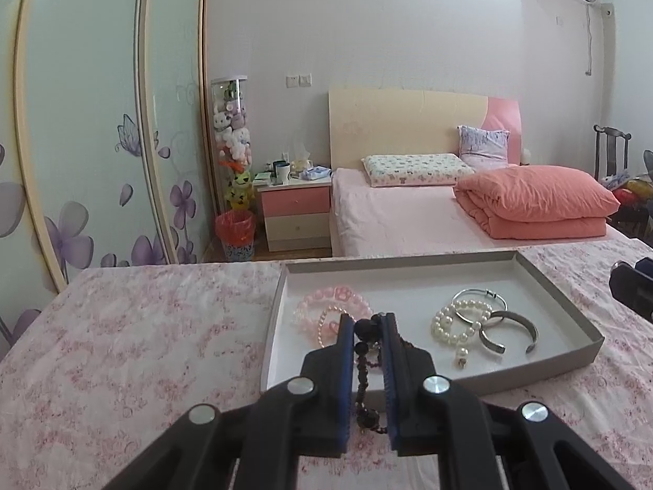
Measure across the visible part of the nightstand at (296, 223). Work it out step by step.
Real span: about 46.0 cm
Endpoints: (293, 178), (298, 249)
Span in pixels = sqrt((298 - 293)^2 + (249 - 178)^2) = 71 px
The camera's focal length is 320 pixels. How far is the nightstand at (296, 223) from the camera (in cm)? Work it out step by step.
Depth = focal length * real span / span in pixels = 320 * 46.0 / 71 = 207.3 cm
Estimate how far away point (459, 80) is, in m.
2.084
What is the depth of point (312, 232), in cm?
202.7
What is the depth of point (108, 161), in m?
0.913
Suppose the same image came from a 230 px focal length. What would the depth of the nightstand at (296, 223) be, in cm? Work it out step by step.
Depth = focal length * real span / span in pixels = 230 * 46.0 / 71 = 149.0 cm
